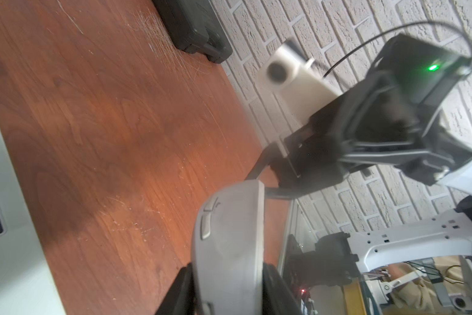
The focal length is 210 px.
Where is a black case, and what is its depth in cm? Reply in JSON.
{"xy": [187, 14], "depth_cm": 45.2}
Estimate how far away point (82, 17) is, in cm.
28.8
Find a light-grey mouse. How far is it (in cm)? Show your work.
Pixel: (228, 239)
Endpoints: (191, 255), (263, 256)
Span in pixels = sqrt((263 - 191)^2 + (256 - 255)^2) = 72 px
Real span: about 2.5 cm
Depth = focal length * real span / span in pixels = 210 * 2.5 / 72 = 7.3 cm
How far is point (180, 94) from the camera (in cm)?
41.4
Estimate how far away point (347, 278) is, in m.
0.42
